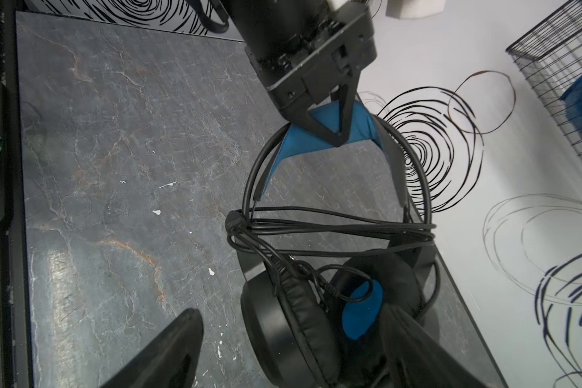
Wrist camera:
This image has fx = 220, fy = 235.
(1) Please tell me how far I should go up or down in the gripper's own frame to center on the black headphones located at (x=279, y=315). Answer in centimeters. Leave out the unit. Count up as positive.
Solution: -6.1
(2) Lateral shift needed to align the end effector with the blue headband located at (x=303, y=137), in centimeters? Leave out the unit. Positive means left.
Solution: -1.3
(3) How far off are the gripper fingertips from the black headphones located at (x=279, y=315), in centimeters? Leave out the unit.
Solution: 7.5
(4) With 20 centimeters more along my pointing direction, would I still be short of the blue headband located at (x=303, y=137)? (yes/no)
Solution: no
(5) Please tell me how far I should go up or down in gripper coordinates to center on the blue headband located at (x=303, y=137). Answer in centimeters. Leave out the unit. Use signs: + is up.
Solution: 4.2
